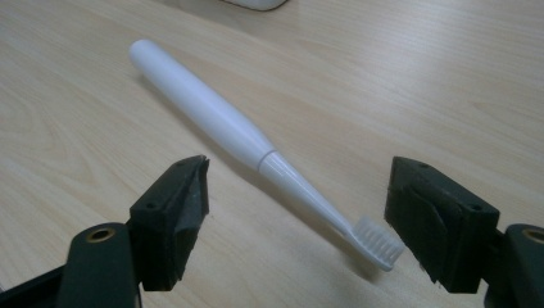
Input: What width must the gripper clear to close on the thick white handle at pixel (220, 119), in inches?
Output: It's about 0.9 inches across.
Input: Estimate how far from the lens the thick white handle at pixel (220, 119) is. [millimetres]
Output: Depth: 169 millimetres.
